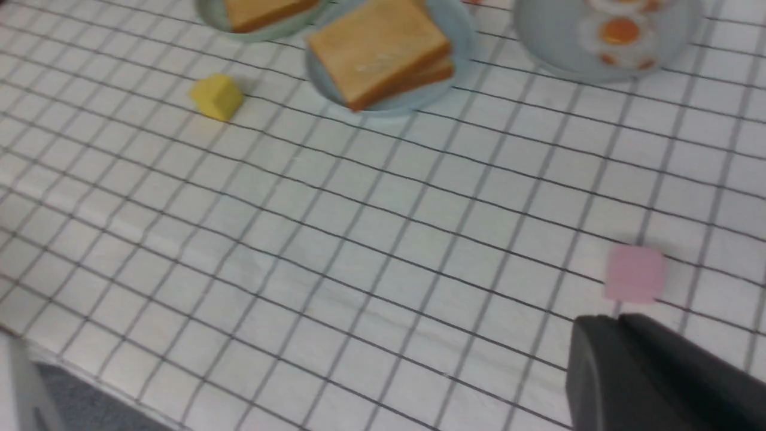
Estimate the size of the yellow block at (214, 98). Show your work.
True span ≈ 4.9 cm
Endpoints: (199, 110), (235, 84)
Span in pixels = sqrt((235 - 199)^2 + (110 - 84)^2) = 44 px
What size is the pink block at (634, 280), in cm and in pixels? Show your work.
True span ≈ 4.3 cm
Endpoints: (632, 301), (639, 247)
Span in pixels = sqrt((639 - 632)^2 + (301 - 247)^2) = 54 px
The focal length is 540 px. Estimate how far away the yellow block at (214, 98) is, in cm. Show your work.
Depth = focal length * true span / span in pixels = 540 * 4.9 / 44 = 60.1 cm
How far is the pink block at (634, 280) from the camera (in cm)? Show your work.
Depth = focal length * true span / span in pixels = 540 * 4.3 / 54 = 43.0 cm
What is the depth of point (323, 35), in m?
0.577
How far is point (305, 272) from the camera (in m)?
0.496
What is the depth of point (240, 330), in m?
0.480
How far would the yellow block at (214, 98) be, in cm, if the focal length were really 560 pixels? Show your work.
Depth = focal length * true span / span in pixels = 560 * 4.9 / 44 = 62.4 cm
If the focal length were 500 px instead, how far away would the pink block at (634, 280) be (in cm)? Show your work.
Depth = focal length * true span / span in pixels = 500 * 4.3 / 54 = 39.8 cm
